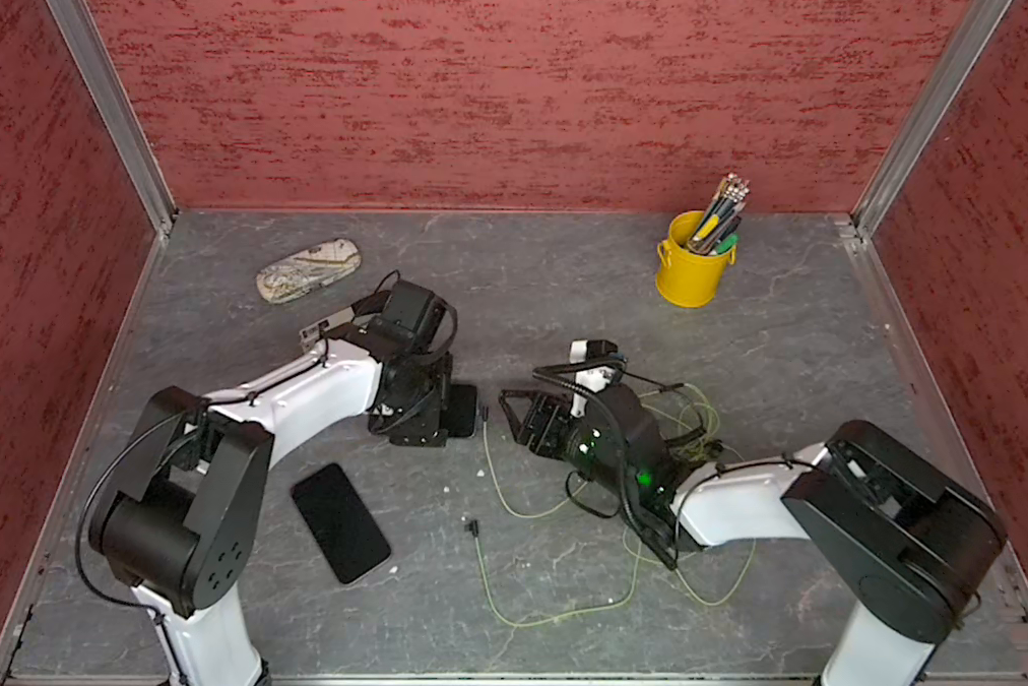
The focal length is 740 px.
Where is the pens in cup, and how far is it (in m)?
(717, 231), 1.050 m
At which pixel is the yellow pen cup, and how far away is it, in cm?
(689, 278), 109.5 cm
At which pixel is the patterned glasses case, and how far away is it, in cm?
(321, 263), 113.1 cm
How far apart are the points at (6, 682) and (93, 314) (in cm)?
47.3
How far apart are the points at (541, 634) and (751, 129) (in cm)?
78.3
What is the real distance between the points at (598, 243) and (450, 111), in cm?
32.3
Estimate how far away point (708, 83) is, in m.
1.068
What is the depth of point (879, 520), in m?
0.496
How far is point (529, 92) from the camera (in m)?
1.076
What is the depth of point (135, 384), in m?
1.022
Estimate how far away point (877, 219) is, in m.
1.251
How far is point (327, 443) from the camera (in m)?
0.972
